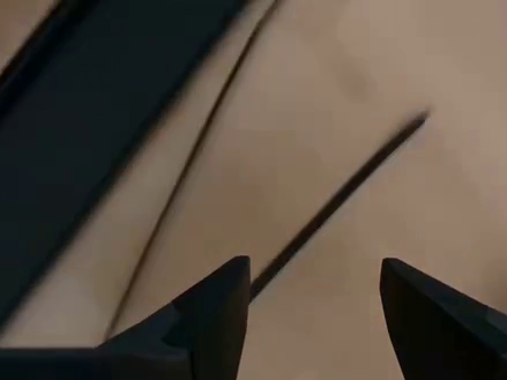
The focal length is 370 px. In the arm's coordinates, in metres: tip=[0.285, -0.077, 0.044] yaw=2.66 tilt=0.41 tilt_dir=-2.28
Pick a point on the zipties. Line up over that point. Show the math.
Zipties: at (337, 205)
Spot straight below the gripper: (293, 256)
Offset right in the picture ~ 0.019 m
Offset up in the picture ~ 0.022 m
Picture right, in the arm's axes = (cos(yaw), sin(yaw)) = (cos(2.66), sin(2.66)) = (-0.886, 0.463)
Picture up, in the arm's axes = (-sin(yaw), cos(yaw)) = (-0.463, -0.886)
Move = offset right * picture right + offset up * picture up = 0.019 * (-0.886, 0.463) + 0.022 * (-0.463, -0.886) = (-0.027, -0.011) m
Goal = tip + move = (0.285, -0.077) + (-0.027, -0.011) = (0.258, -0.088) m
Distance to move = sqrt((-0.027)**2 + (-0.011)**2) = 0.029 m
Lined up before moving (within 0.02 m)? 0.029 >= 0.02, so no
